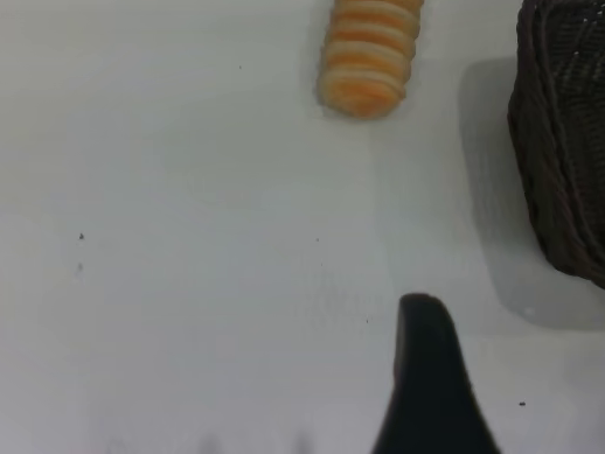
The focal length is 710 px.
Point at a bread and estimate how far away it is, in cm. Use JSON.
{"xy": [375, 19], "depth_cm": 50.8}
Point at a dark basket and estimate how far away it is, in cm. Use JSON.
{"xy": [588, 98], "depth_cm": 52.3}
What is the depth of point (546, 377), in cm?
46.1
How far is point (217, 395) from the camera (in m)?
0.440
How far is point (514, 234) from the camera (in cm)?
49.6
